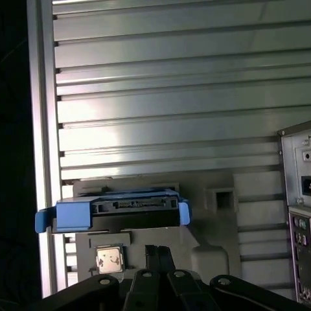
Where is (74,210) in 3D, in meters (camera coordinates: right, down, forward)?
(-0.061, 0.042, 0.191)

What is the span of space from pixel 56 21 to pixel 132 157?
0.23 meters

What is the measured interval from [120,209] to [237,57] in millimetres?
285

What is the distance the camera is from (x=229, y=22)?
36.8cm

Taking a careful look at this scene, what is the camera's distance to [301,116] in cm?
36.4

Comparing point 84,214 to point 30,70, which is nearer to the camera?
point 84,214

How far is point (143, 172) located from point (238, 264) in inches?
6.96

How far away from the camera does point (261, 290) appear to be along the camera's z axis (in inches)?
3.93

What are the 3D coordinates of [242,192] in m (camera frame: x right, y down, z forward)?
(0.117, 0.051, 0.355)

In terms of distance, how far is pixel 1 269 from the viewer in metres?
1.13

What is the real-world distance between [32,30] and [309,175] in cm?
42.0

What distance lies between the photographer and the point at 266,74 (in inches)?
14.40

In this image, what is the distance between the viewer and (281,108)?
363 mm

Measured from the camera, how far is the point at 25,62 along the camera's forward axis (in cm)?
118.6

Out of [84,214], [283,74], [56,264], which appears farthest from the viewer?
[283,74]

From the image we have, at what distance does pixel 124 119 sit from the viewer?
1.170 ft

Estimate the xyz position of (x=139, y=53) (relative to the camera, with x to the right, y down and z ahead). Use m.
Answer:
(-0.023, -0.144, 0.362)

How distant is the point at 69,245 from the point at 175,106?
0.24m

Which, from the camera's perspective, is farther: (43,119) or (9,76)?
(9,76)

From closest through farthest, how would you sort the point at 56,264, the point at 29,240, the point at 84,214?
the point at 84,214 → the point at 56,264 → the point at 29,240

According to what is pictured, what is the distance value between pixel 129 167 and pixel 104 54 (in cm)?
16.5

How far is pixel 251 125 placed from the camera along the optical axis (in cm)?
36.1

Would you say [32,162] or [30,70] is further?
[32,162]
